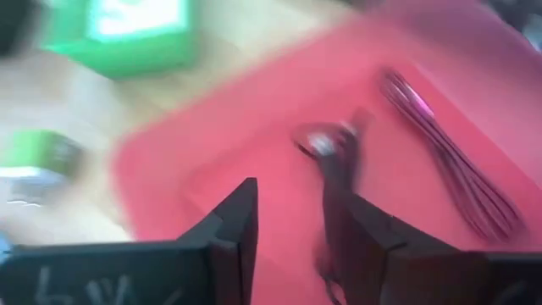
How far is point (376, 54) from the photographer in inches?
9.84

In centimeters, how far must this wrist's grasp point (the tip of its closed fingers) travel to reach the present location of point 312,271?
10.7

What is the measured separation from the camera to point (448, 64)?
0.217m

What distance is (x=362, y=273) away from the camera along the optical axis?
0.076 m

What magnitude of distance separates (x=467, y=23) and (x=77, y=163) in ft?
1.066

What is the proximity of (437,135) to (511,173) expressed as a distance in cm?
6.0

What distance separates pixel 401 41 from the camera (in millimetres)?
239

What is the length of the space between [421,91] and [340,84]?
6.9 cm

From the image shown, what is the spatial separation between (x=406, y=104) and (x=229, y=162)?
0.503 ft

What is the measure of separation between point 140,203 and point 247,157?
94 millimetres

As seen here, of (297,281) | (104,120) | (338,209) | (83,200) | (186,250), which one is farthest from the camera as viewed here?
(104,120)

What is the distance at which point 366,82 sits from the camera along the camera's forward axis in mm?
249

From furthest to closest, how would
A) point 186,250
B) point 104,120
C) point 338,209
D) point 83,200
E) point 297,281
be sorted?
point 104,120
point 83,200
point 297,281
point 338,209
point 186,250

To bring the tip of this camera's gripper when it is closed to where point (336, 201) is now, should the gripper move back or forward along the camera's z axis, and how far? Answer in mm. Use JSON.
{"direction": "back", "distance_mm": 18}

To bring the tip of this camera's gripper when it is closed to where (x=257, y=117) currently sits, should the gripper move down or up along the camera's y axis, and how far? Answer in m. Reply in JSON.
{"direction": "up", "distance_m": 0.049}

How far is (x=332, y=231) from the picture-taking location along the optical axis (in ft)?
0.316

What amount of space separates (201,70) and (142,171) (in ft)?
0.362

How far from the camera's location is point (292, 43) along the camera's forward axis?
27.3cm

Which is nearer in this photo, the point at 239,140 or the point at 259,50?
the point at 239,140

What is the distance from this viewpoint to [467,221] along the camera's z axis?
19.7 cm

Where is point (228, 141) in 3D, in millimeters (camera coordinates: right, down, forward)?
(-36, -10, 236)

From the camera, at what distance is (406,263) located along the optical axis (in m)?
0.058

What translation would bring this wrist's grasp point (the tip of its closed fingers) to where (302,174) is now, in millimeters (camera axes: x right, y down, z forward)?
(16, -1, 111)

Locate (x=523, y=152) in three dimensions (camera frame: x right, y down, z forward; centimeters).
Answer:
(18.7, 0.1, 20.1)

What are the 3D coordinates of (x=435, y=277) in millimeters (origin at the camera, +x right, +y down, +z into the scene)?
(31, 23, 50)

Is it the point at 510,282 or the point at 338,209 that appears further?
the point at 338,209

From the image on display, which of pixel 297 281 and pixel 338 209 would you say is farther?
pixel 297 281
